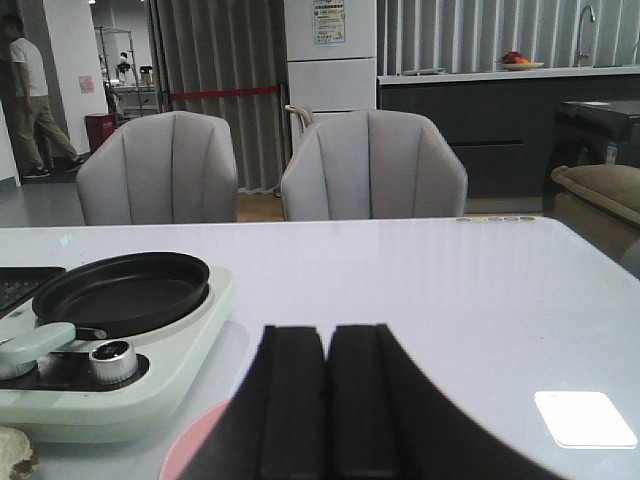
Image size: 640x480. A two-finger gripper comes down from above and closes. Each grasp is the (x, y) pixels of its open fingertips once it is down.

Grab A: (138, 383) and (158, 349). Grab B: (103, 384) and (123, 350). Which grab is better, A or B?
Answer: B

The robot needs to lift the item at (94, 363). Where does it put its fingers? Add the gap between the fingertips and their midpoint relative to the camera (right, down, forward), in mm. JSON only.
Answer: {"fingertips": [[65, 372], [161, 361]], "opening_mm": 70, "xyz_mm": [-159, 105, 374]}

